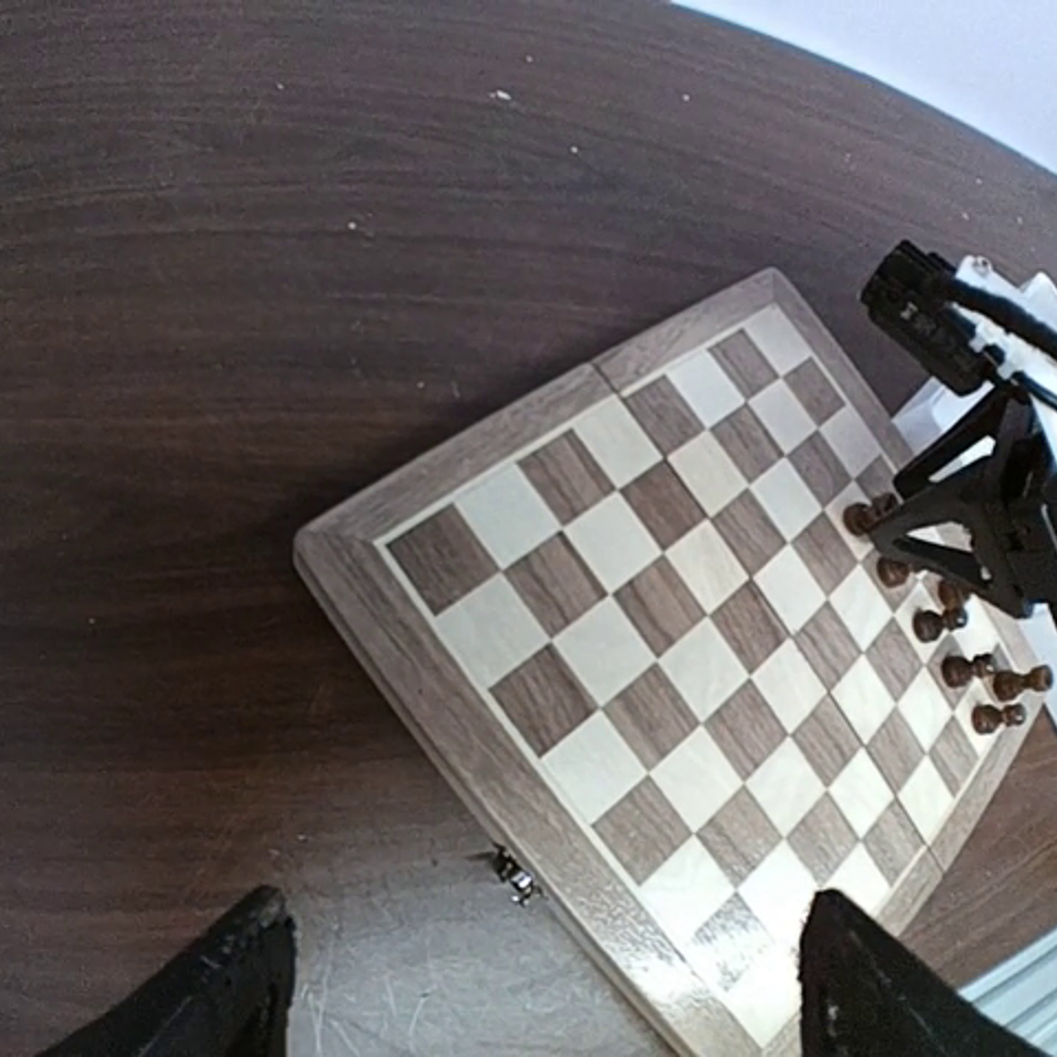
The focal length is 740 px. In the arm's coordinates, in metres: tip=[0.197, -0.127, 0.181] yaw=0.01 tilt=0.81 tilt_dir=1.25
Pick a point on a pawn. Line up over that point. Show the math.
Pawn: pixel (1009, 683)
Where the gripper would land: (392, 846)
Offset right in the picture: about 0.301 m
Offset up in the picture: about 0.063 m
Picture right, in the arm's axes = (cos(yaw), sin(yaw)) = (cos(0.01), sin(0.01)) = (1.000, 0.010)
Picture up, in the arm's axes = (-sin(yaw), cos(yaw)) = (-0.010, 1.000)
Move = offset right * picture right + offset up * picture up = 0.301 * (1.000, 0.010) + 0.063 * (-0.010, 1.000) = (0.300, 0.066) m
New position = tip + move = (0.197, -0.127) + (0.300, 0.066) = (0.497, -0.061) m
Length of the move = sqrt(0.300^2 + 0.066^2) = 0.307 m
Lined up to begin with (within 0.02 m)? 0.307 >= 0.02, so no
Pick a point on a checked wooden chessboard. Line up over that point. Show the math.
Checked wooden chessboard: pixel (617, 606)
Where the gripper would land: (392, 846)
Offset right in the picture: about 0.077 m
Offset up in the picture: about 0.090 m
Picture right, in the arm's axes = (cos(yaw), sin(yaw)) = (cos(0.01), sin(0.01)) = (1.000, 0.010)
Picture up, in the arm's axes = (-sin(yaw), cos(yaw)) = (-0.010, 1.000)
Move = offset right * picture right + offset up * picture up = 0.077 * (1.000, 0.010) + 0.090 * (-0.010, 1.000) = (0.076, 0.091) m
New position = tip + move = (0.197, -0.127) + (0.076, 0.091) = (0.273, -0.036) m
Length of the move = sqrt(0.076^2 + 0.091^2) = 0.119 m
Lined up to begin with (within 0.02 m)? 0.119 >= 0.02, so no
